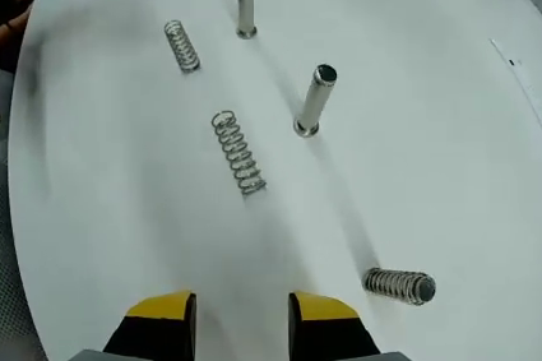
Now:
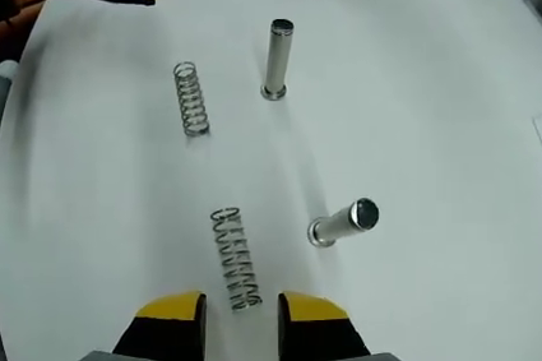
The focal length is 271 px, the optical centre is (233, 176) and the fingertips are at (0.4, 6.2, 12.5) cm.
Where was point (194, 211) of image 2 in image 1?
[195, 137]
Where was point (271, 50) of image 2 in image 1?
out of view
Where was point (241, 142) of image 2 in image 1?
[227, 71]
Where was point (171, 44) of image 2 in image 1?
[157, 12]
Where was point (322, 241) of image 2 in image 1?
[306, 131]
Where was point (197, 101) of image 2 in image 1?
[186, 46]
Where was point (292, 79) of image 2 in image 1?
[260, 22]
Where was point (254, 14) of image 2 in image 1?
out of view
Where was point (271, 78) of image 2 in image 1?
[242, 19]
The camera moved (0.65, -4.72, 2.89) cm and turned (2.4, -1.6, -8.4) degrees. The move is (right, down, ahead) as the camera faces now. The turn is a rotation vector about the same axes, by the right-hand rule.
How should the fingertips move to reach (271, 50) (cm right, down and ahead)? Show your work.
Same point in image 1: out of view, so can't triangulate
Estimated depth ≈ 13.2 cm
Right of the camera ≈ 2.0 cm
Down from the camera ≈ -6.7 cm
Offset = (right, down, depth) - fingertips = (2.0, -6.7, 13.2) - (0.4, 6.2, 12.5) = (1.6, -12.9, 0.7) cm
Between the fingers? no
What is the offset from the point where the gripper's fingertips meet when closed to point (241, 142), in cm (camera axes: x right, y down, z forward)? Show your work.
Same point in image 1: (227, 71)
Lens distortion: too large to triangulate
Estimated depth ≈ 15.8 cm
Right of the camera = (x - centre x) × depth / focal length = (241 - 233) × 15.8 / 271 = 0.5 cm
Down from the camera = (y - centre y) × depth / focal length = (142 - 176) × 15.8 / 271 = -2.0 cm
Offset = (right, down, depth) - fingertips = (0.5, -2.0, 15.8) - (0.4, 6.2, 12.5) = (0.1, -8.2, 3.3) cm
Between the fingers? no
